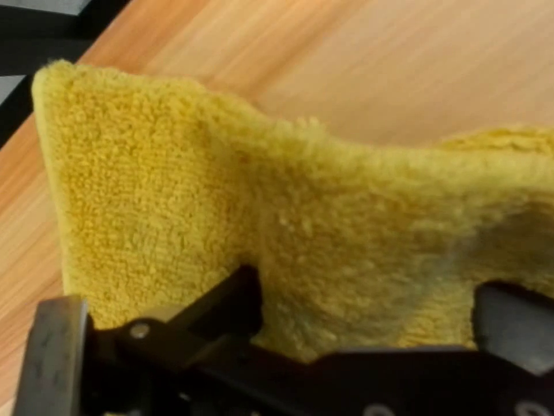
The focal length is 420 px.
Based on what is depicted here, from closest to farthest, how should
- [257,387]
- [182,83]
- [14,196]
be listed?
[257,387] → [182,83] → [14,196]

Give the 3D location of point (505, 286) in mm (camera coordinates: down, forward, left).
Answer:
(22, 120, -66)

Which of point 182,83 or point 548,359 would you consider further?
point 182,83

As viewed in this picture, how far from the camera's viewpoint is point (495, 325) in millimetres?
119

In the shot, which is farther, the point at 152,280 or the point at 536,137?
the point at 152,280

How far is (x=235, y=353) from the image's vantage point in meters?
0.09

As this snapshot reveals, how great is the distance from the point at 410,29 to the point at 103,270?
12.5 centimetres

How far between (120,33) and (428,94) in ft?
0.31

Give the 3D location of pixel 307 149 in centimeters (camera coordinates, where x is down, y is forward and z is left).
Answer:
(-1.6, 11.7, -0.8)

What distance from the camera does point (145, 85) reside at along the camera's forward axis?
0.13 meters

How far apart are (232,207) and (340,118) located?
0.04 metres

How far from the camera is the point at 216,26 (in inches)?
4.89

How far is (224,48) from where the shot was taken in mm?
126

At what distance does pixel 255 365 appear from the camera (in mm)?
83

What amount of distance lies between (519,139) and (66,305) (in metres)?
0.12

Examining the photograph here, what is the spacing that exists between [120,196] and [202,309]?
53mm

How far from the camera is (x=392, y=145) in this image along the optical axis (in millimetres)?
124

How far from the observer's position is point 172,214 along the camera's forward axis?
0.460ft

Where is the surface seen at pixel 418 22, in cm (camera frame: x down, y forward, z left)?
(-4.9, 11.2, -3.8)

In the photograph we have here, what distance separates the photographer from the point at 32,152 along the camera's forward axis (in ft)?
0.50

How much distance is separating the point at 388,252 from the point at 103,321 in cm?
10.6

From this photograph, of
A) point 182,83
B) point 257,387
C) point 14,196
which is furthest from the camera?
point 14,196

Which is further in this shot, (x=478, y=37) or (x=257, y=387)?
(x=478, y=37)
